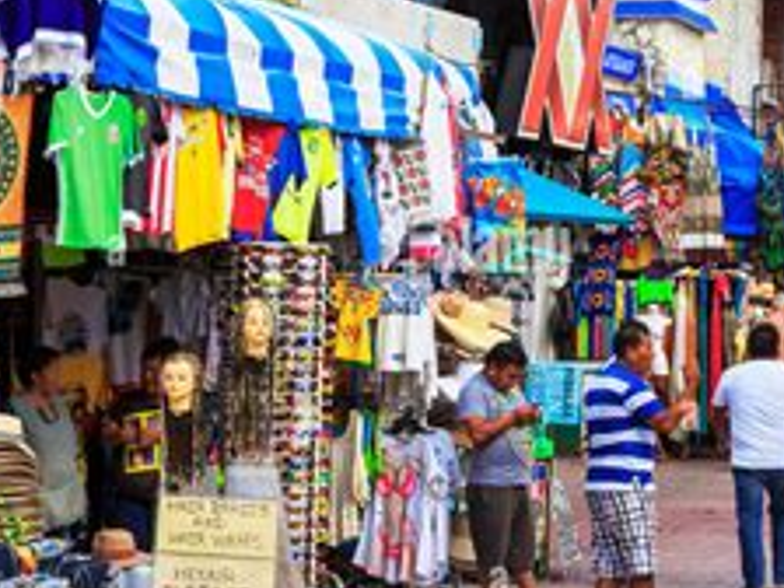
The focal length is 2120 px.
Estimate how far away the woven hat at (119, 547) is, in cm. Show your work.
Endpoints: (92, 554), (147, 555)
Real size ≈ 27.7 cm
Size in the image = √((147 − 92)² + (555 − 554)²) = 55 px
Distance = focal length × real size / size in the image = 2120 × 27.7 / 55 = 1067.7 cm
